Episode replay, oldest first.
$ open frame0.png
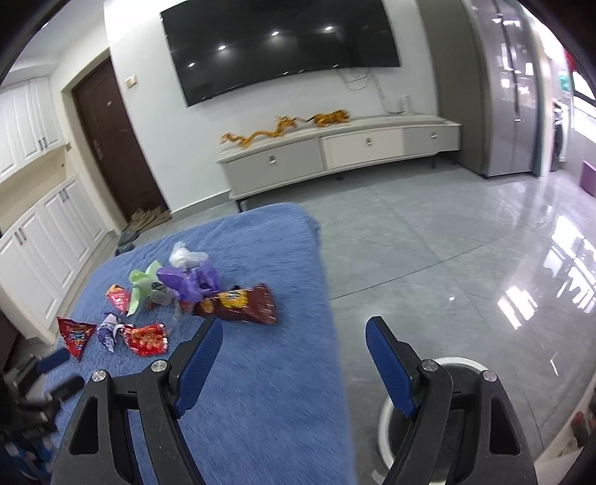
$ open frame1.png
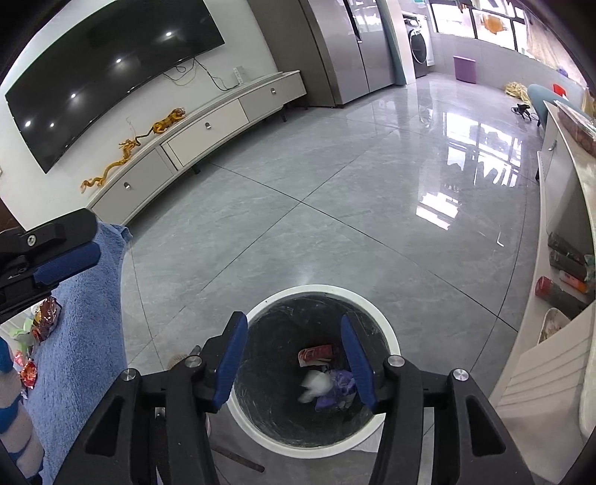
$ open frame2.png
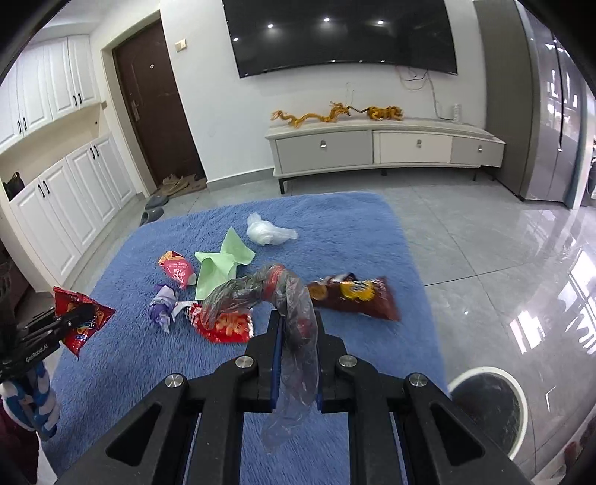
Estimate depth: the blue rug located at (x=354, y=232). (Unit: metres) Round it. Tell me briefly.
Depth: 0.3 m.
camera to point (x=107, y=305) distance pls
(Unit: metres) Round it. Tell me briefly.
Point (x=107, y=305) sits about 0.3 m away.
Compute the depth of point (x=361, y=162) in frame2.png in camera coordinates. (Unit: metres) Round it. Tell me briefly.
About 1.3 m from the camera.
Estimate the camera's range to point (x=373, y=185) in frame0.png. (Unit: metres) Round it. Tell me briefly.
It's about 1.4 m away.
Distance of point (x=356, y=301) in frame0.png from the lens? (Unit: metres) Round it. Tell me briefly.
It's 0.8 m away.
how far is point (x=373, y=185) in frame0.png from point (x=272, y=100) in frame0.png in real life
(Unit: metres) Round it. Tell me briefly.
Around 0.9 m.
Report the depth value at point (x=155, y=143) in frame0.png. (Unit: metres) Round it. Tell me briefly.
The depth is 1.3 m.
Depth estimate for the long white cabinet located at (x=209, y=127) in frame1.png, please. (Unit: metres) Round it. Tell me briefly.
It's about 1.2 m away.
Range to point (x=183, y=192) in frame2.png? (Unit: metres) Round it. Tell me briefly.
1.9 m from the camera.
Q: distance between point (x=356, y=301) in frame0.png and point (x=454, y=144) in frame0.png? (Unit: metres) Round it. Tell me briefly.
approx 1.6 m
